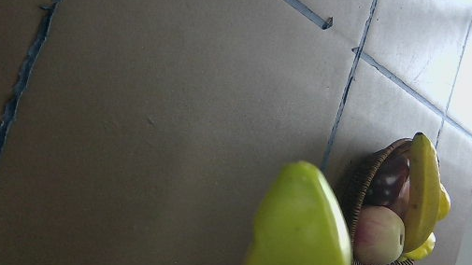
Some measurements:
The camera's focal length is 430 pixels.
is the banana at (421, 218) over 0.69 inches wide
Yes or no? yes
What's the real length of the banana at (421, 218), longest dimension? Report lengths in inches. approx. 6.1 inches
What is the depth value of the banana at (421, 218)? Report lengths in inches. approx. 24.1 inches
